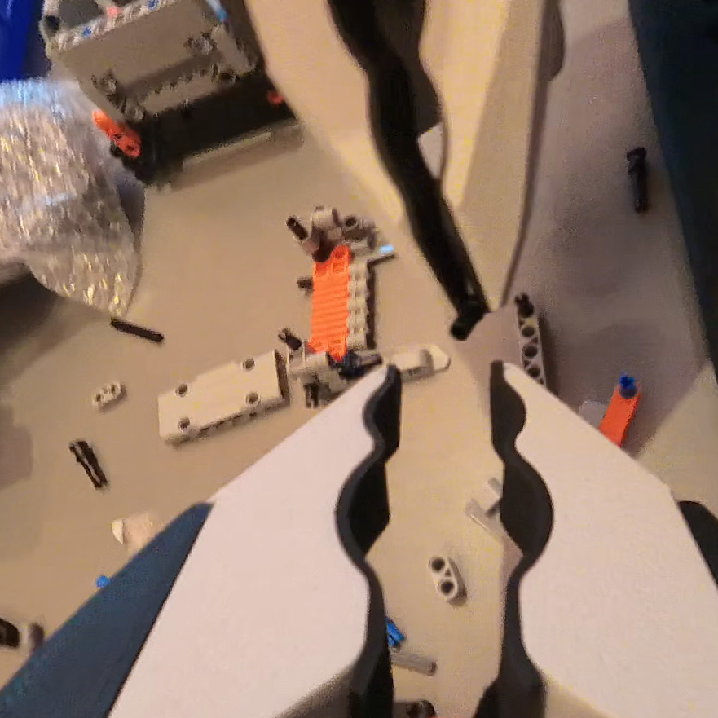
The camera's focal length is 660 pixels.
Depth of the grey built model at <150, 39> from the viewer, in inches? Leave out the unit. 11.6
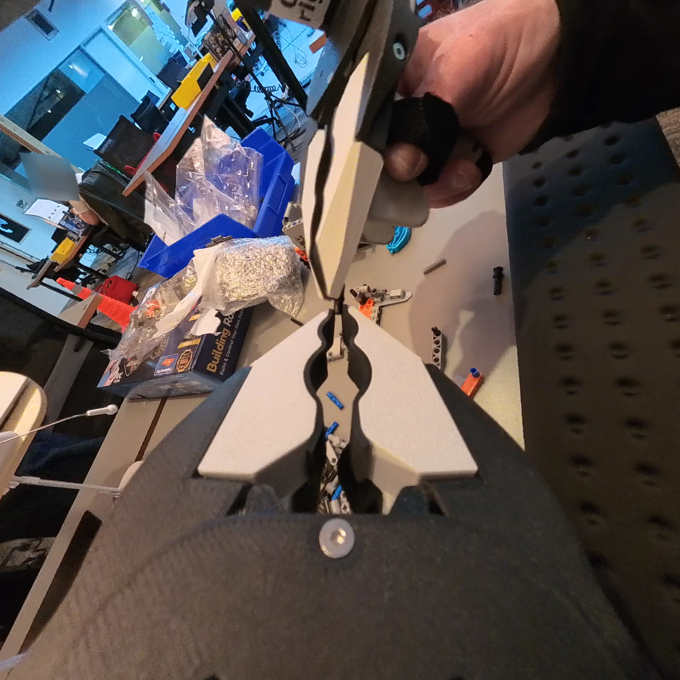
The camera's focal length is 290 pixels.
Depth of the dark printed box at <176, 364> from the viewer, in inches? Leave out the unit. 14.7
